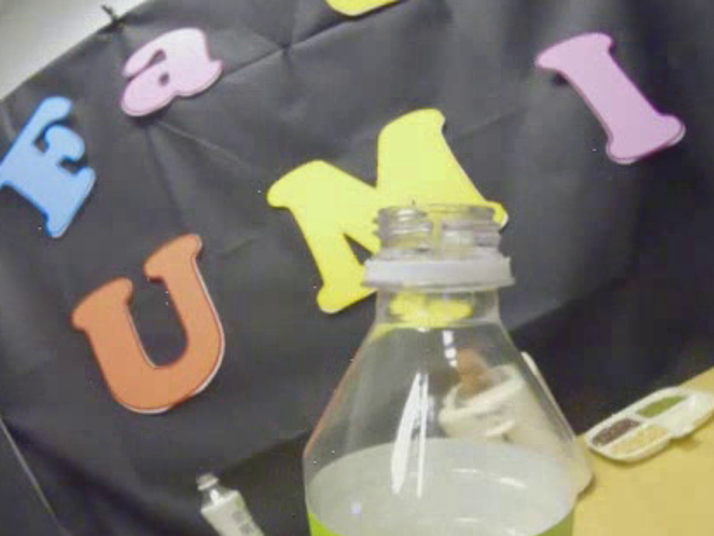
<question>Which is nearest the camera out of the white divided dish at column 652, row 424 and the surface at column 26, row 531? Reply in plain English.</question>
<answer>The white divided dish at column 652, row 424 is in front.</answer>
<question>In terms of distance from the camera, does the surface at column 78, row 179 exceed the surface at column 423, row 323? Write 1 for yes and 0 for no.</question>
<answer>1</answer>
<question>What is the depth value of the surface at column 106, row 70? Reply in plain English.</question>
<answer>The camera is 113.8 centimetres from the surface at column 106, row 70.</answer>
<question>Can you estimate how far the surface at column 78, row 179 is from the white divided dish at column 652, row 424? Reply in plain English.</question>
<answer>Just about 117.6 centimetres.</answer>
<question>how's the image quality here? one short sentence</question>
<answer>the picture is a bit soft and grainy.</answer>
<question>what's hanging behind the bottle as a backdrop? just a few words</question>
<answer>a black cloth or sheet</answer>
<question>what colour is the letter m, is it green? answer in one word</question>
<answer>yellow</answer>
